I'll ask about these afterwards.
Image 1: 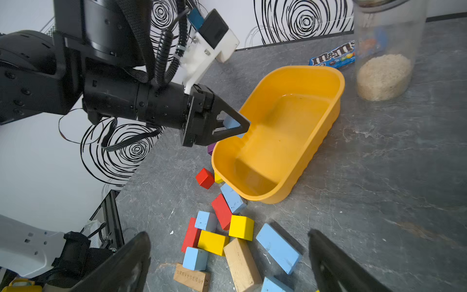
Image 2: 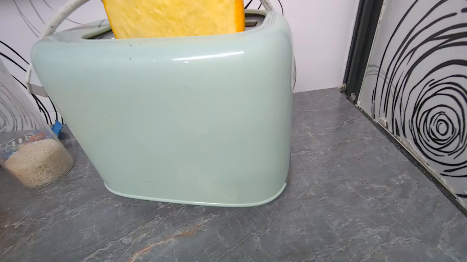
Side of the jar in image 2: left.
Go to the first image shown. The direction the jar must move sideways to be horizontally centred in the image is left.
